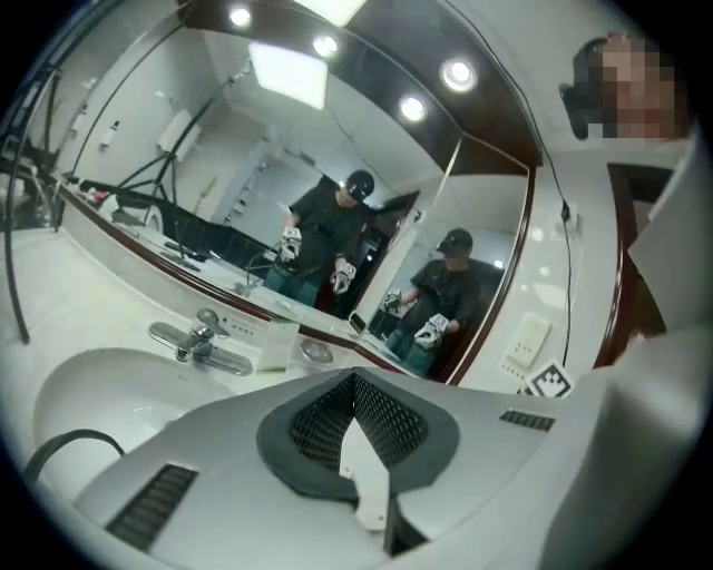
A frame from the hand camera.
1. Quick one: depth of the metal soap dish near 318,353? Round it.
~0.47 m.
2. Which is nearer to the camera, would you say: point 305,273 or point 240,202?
Point 305,273.
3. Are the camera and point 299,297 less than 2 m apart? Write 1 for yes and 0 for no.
1
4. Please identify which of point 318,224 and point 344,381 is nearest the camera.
Point 344,381.
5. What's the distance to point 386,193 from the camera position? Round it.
~1.74 m.
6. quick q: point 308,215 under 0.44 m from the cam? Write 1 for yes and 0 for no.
0
